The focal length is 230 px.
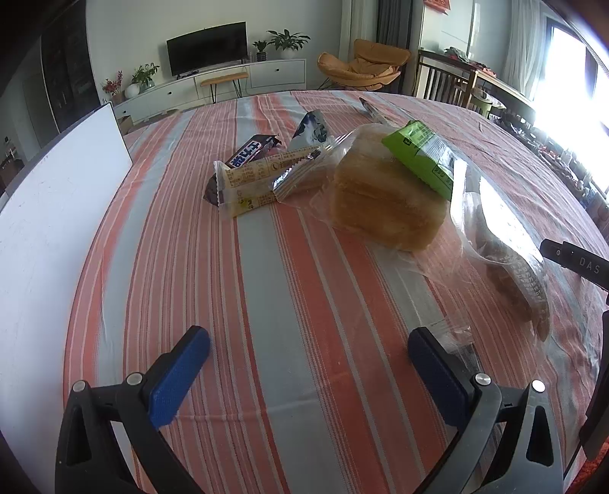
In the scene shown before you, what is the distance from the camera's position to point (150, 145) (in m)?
0.27

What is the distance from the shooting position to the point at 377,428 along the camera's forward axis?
0.283 ft

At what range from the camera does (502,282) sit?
0.13m

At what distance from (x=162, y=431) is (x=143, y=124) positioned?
285.4cm

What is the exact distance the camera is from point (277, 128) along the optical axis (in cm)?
26.5

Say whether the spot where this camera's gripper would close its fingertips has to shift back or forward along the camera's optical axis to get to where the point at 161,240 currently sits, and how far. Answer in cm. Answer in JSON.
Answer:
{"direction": "forward", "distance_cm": 2.3}

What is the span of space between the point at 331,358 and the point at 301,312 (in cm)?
2.9

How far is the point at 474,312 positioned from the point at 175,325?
7.19 inches

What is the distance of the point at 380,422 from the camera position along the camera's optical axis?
88 mm

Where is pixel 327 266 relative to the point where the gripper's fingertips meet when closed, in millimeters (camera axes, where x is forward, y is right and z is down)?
(10, 12, -31)

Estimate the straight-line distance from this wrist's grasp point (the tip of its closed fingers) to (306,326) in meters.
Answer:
0.01

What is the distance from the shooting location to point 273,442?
0.08 m

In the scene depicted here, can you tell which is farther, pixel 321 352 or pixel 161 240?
pixel 161 240

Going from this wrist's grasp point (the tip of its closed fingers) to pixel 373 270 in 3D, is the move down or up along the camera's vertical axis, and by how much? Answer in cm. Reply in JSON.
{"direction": "up", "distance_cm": 2.9}

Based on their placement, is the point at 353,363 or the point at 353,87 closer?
the point at 353,363

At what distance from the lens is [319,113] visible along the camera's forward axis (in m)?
0.17

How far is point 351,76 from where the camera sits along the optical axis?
1346 millimetres

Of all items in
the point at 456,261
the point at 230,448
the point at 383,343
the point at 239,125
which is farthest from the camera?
the point at 239,125

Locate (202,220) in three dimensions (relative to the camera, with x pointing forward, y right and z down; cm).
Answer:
(16.6, -8.1, -3.1)

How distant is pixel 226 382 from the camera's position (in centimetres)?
9.9

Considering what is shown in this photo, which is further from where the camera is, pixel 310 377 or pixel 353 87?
pixel 353 87

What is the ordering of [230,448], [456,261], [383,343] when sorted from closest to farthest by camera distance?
[230,448]
[383,343]
[456,261]

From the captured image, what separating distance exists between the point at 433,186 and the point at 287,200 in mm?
107

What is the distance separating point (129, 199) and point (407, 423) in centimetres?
29.6

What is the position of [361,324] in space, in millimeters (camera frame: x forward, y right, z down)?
(119, 28, 34)

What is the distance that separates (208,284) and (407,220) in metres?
0.12

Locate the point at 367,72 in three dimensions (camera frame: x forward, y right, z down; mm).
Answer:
(1431, 500, -1566)
